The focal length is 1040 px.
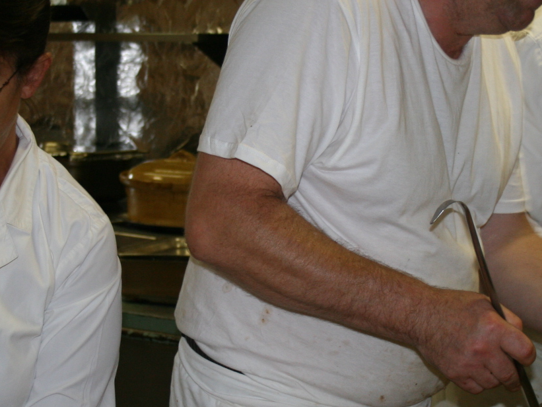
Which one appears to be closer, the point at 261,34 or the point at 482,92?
the point at 261,34

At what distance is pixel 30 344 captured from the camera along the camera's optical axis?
5.24 ft

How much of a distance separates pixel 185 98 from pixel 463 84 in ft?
8.52

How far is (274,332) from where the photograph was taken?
1.56 metres

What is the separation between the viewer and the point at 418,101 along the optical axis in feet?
5.07

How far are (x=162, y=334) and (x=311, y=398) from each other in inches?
58.6

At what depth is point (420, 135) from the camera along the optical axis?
154cm

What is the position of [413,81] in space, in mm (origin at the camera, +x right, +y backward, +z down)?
(212, -1544, -181)

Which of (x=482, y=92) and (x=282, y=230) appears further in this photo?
(x=482, y=92)

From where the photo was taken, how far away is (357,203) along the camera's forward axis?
1.51m

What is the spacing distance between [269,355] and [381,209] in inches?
11.0

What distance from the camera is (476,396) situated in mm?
2128

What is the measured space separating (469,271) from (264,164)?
47 cm

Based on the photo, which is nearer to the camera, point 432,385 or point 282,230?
point 282,230

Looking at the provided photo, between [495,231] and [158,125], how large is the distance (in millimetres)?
2577

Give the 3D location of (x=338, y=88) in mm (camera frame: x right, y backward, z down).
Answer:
(93, -1440, -159)

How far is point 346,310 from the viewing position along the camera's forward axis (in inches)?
54.0

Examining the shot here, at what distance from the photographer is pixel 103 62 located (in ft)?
14.3

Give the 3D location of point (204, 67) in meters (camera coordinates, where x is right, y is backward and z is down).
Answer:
(-0.26, -4.09, -0.53)

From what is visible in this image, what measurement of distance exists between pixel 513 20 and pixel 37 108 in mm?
3293

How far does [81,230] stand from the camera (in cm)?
165
